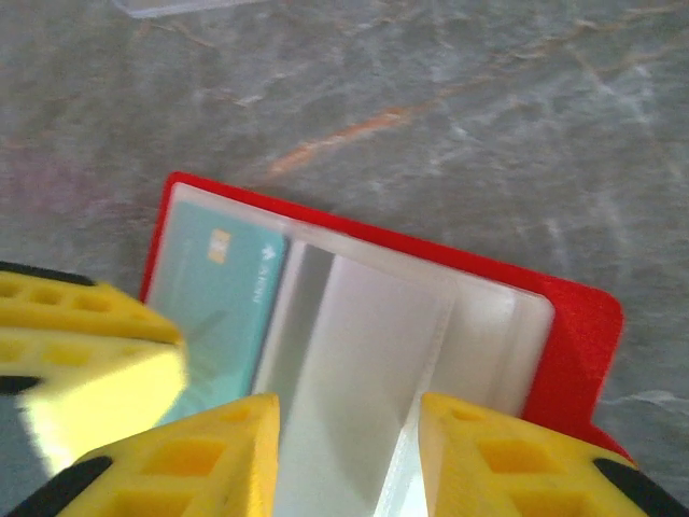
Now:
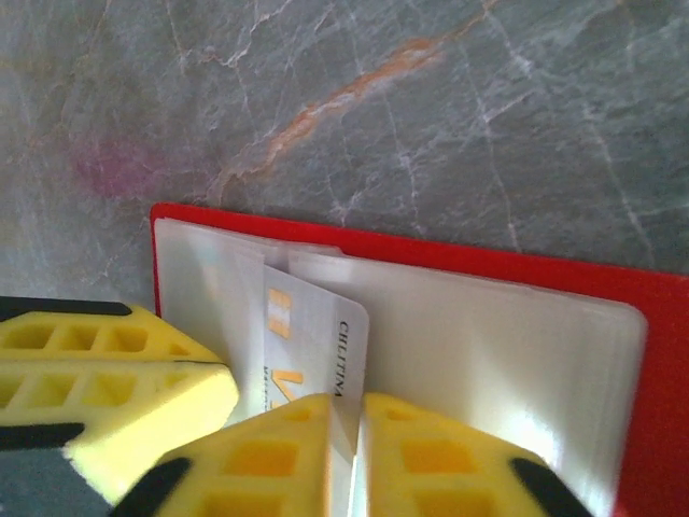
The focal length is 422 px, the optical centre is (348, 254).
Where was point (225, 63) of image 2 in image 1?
[239, 102]
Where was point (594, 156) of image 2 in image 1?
[499, 191]
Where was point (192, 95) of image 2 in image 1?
[202, 122]
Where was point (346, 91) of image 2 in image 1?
[338, 134]
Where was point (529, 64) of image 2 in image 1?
[463, 132]
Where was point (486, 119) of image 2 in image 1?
[435, 163]
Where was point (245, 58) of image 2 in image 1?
[259, 102]
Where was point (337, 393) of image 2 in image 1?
moved
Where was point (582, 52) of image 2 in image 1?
[494, 129]
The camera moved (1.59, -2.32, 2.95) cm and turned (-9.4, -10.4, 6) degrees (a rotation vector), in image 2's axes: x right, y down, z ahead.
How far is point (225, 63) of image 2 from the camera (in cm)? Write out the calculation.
Match in image 1: (239, 102)
Lens distortion: small
With the camera's turn undone = (239, 102) rotated by (9.4, 10.4, -6) degrees = (294, 34)
Shift in x = 294 - 225 = 69 px
Pixels from centre = 294 - 348 = -54 px
Depth = (focal length * move right - pixels from centre * move ahead) / shift = (422 * 1.59 - (-54) * 2.95) / 69 = (670.98 - (-159.3)) / 69 = 830.28 / 69 = 12.0 cm
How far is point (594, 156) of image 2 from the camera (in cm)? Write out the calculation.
Match in image 1: (499, 191)
Lens distortion: small
With the camera's turn undone = (499, 191) rotated by (9.4, 10.4, -6) degrees = (589, 86)
Shift in y = 86 - 156 = -70 px
Pixels from centre = 86 - 254 = -168 px
Depth = (focal length * move down - pixels from centre * move ahead) / shift = (422 * (-2.32) - (-168) * 2.95) / (-70) = (-979.04 - (-495.6)) / (-70) = -483.44 / (-70) = 6.9 cm
